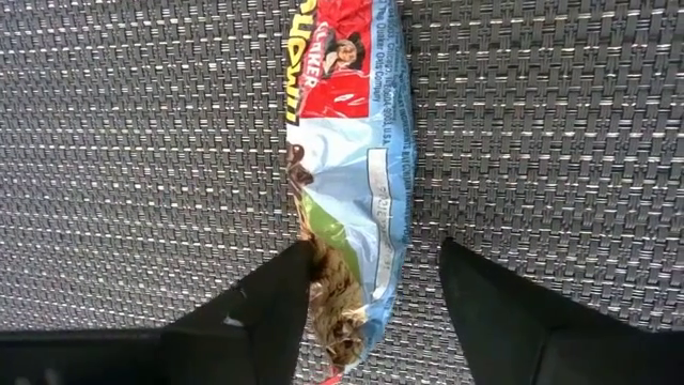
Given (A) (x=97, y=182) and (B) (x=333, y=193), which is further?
(A) (x=97, y=182)

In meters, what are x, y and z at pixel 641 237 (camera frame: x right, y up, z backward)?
(0.080, -0.011, -0.092)

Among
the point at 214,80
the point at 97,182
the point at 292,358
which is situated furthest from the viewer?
the point at 97,182

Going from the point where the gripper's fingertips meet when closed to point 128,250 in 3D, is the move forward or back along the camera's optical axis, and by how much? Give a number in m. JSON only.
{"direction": "forward", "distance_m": 0.026}

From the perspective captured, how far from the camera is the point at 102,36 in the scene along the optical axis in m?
0.117

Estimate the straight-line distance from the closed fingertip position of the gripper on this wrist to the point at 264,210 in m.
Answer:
0.040

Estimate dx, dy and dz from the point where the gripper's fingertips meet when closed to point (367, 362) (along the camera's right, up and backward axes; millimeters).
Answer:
(-2, -39, -11)

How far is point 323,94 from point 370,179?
0.024 metres

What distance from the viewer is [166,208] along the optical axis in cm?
12.6

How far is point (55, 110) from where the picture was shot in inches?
5.07

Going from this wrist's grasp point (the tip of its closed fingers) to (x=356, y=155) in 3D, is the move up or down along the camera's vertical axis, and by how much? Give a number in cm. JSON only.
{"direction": "up", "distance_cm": 2.9}

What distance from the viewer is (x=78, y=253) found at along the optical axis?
142 millimetres

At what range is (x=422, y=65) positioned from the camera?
0.095m

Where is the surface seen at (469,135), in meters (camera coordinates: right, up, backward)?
(0.035, 0.017, -0.097)

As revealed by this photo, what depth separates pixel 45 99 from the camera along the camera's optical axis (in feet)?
0.423

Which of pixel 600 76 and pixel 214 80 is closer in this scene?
pixel 600 76

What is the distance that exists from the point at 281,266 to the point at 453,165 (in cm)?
5.5

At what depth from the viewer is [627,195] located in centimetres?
9.1

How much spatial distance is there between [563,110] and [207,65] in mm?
105

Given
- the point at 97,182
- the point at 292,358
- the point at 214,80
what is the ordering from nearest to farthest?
the point at 292,358, the point at 214,80, the point at 97,182

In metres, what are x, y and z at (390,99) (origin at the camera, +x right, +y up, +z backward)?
(0.011, 0.023, -0.083)

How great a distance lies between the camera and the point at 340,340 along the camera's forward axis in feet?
0.315

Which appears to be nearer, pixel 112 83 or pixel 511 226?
pixel 511 226

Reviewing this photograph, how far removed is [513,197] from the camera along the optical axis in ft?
0.319

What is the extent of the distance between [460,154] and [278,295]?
0.063 m

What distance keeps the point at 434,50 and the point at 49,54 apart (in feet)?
0.443

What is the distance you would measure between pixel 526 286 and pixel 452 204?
0.033 m
